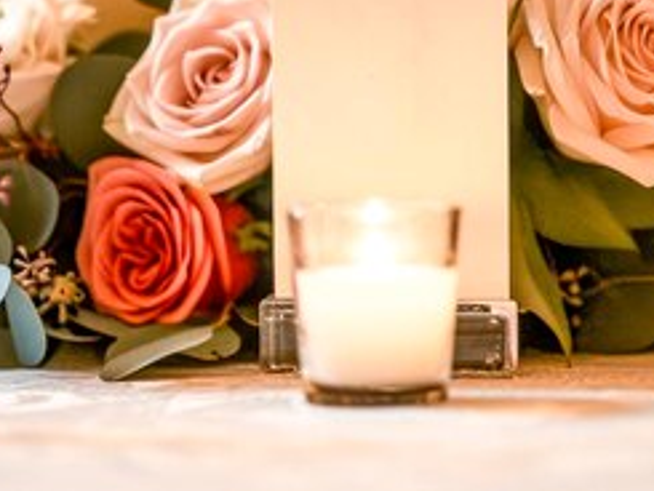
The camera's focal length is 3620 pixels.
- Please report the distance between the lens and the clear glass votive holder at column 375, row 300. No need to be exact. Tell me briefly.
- That's 111 centimetres.
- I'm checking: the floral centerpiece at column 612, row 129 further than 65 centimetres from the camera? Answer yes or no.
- yes
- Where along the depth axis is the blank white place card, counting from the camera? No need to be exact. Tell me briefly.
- Roughly 121 centimetres from the viewpoint.
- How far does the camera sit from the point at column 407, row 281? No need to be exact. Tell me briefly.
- It's 111 centimetres away.
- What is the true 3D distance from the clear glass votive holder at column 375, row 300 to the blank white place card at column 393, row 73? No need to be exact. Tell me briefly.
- I get 13 centimetres.
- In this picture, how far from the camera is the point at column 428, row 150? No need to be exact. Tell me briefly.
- 121 centimetres, roughly.
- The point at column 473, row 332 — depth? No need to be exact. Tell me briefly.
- Its depth is about 121 centimetres.
